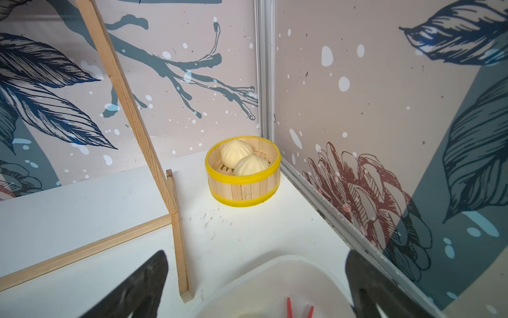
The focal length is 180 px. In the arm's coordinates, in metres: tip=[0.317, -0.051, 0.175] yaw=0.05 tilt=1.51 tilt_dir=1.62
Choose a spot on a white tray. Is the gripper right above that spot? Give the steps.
White tray: at (264, 289)
Spot straight below the gripper: below the picture
Error right in the picture: about 0.007 m
Error up in the picture: about 0.048 m
Picture right, in the arm's axes = (cos(yaw), sin(yaw)) = (cos(0.05), sin(0.05)) = (0.999, 0.050)
Picture up, in the arm's axes = (-sin(yaw), cos(yaw)) = (-0.050, 0.999)
Move = error right * picture right + error up * picture up = 0.007 * (0.999, 0.050) + 0.048 * (-0.050, 0.999) = (0.005, 0.048) m
Goal = tip + move = (0.317, -0.051) + (0.005, 0.048) = (0.322, -0.003) m
Distance to move = sqrt(0.005^2 + 0.048^2) = 0.048 m
Lined up (within 0.02 m)? 0.048 >= 0.02, so no
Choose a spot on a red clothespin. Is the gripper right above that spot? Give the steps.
Red clothespin: at (289, 307)
Spot straight below the gripper: below the picture
Error right in the picture: about 0.036 m
Error up in the picture: about 0.041 m
Picture right, in the arm's axes = (cos(yaw), sin(yaw)) = (cos(0.05), sin(0.05)) = (0.999, 0.050)
Picture up, in the arm's axes = (-sin(yaw), cos(yaw)) = (-0.050, 0.999)
Move = error right * picture right + error up * picture up = 0.036 * (0.999, 0.050) + 0.041 * (-0.050, 0.999) = (0.034, 0.043) m
Goal = tip + move = (0.317, -0.051) + (0.034, 0.043) = (0.351, -0.008) m
Distance to move = sqrt(0.034^2 + 0.043^2) = 0.055 m
Lined up (within 0.02 m)? 0.055 >= 0.02, so no
